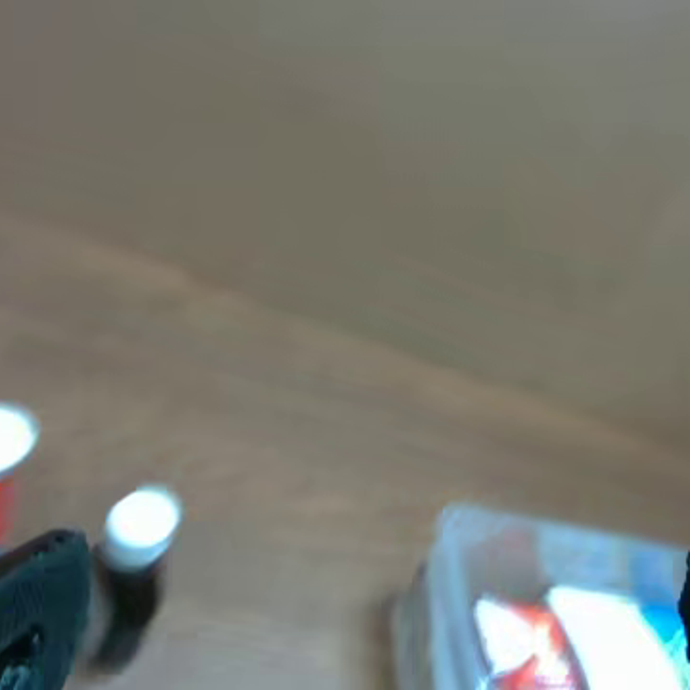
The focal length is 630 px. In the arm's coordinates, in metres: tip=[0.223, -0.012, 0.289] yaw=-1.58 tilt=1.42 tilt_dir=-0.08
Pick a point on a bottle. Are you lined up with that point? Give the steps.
Bottle: pixel (144, 516)
Where the gripper would land if it went straight down: below the picture
Offset right in the picture ≈ -0.035 m
Offset up in the picture ≈ 0.139 m
Picture right, in the arm's axes = (cos(yaw), sin(yaw)) = (cos(-1.58), sin(-1.58)) = (-0.009, -1.000)
Picture up, in the arm's axes = (-sin(yaw), cos(yaw)) = (1.000, -0.009)
Move = offset right * picture right + offset up * picture up = -0.035 * (-0.009, -1.000) + 0.139 * (1.000, -0.009) = (0.139, 0.034) m
Goal = tip + move = (0.223, -0.012) + (0.139, 0.034) = (0.362, 0.022) m
Length of the move = sqrt(0.139^2 + 0.034^2) = 0.143 m
Lined up (within 0.02 m)? 0.143 >= 0.02, so no
